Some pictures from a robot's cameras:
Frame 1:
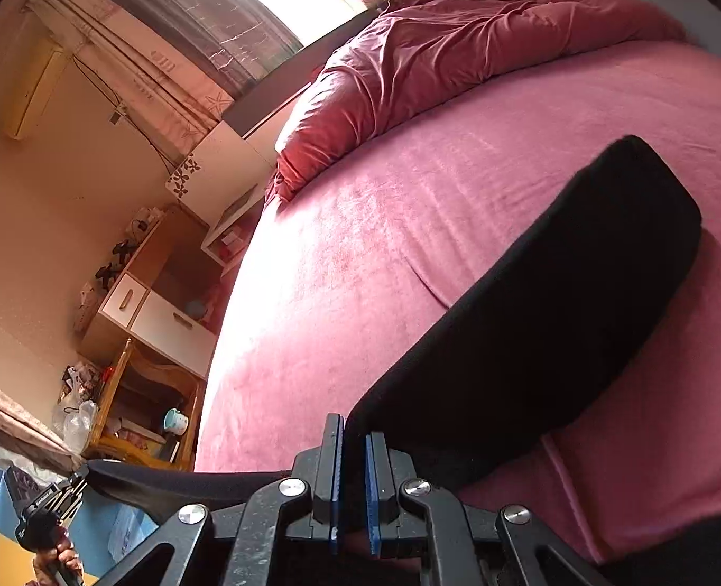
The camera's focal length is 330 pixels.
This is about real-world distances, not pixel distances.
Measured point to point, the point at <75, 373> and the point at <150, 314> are 0.57 m apart.
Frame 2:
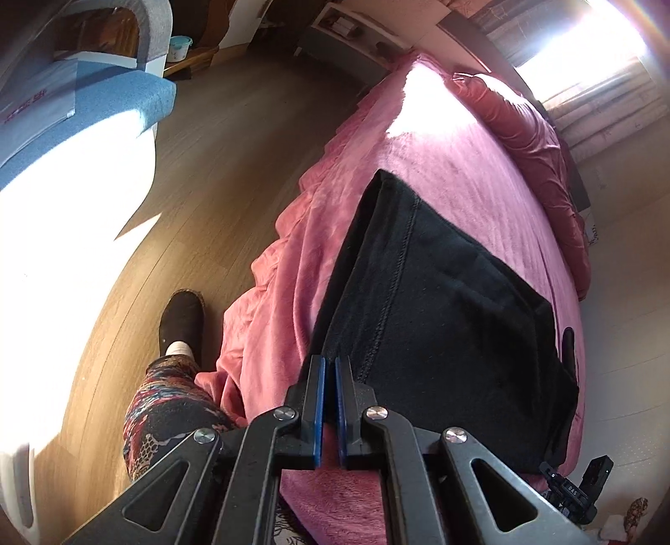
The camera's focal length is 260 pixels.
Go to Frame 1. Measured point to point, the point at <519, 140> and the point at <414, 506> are 0.59 m apart.
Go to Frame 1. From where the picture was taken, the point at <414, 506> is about 0.07 m away.
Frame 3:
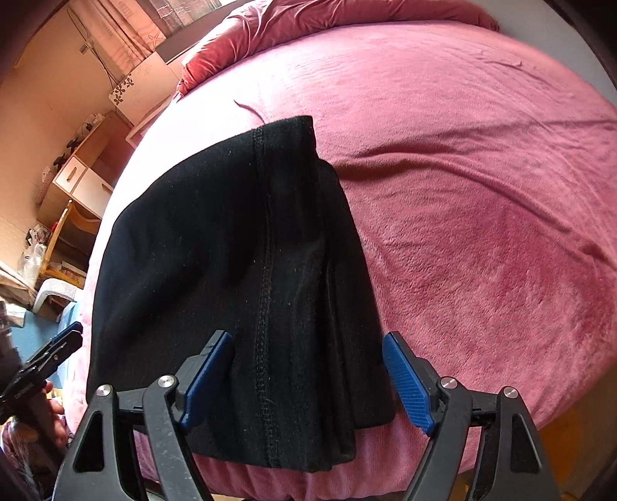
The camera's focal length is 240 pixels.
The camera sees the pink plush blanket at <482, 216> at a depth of 0.15 m.
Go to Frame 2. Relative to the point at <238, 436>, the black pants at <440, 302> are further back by 0.12 m.
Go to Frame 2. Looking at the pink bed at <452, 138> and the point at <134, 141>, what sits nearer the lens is the point at <134, 141>.
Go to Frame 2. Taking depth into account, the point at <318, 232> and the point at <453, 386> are 0.20 m apart.
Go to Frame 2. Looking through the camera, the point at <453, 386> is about 0.17 m away.
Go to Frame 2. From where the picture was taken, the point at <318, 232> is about 0.27 m away.
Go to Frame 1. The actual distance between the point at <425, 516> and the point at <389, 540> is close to 0.01 m.
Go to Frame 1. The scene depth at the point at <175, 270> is 2.03 m.
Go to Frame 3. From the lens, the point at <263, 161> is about 0.15 m away.
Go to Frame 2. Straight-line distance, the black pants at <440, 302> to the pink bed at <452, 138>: 0.39 m.
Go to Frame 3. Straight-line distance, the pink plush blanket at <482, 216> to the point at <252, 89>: 0.52 m.
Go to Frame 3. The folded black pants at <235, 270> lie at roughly 0.17 m from the camera.
